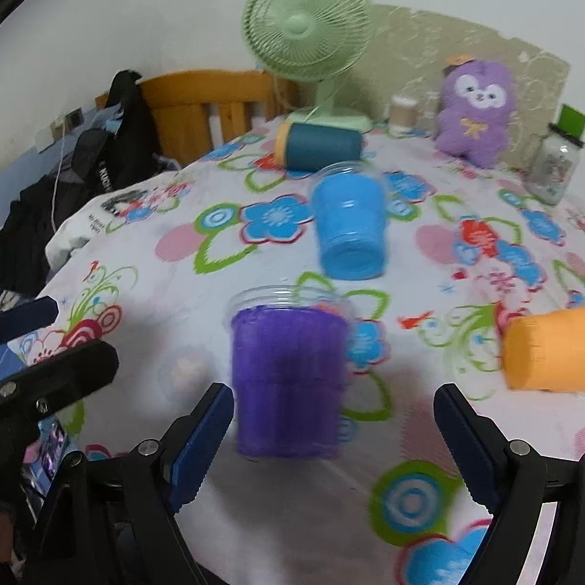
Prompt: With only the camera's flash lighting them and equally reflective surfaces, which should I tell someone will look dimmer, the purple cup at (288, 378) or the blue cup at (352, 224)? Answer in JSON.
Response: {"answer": "the blue cup"}

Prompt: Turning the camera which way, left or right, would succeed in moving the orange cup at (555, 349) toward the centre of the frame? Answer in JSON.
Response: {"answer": "right"}

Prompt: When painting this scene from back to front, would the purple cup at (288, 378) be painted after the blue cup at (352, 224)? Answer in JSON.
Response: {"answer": "yes"}

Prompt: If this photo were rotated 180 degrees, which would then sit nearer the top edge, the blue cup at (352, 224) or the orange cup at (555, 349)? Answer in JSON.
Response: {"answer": "the orange cup"}

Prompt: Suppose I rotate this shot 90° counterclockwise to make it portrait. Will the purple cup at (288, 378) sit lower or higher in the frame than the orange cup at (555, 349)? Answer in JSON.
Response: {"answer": "lower"}

